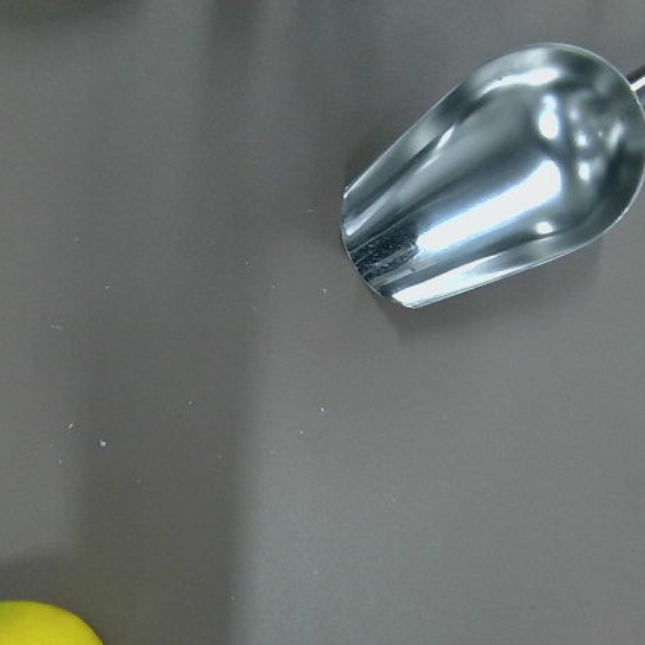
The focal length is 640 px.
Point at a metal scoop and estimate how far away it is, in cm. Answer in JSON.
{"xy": [526, 163], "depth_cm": 31.0}
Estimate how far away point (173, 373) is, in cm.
34.0
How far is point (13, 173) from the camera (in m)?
0.340
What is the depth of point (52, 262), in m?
0.340
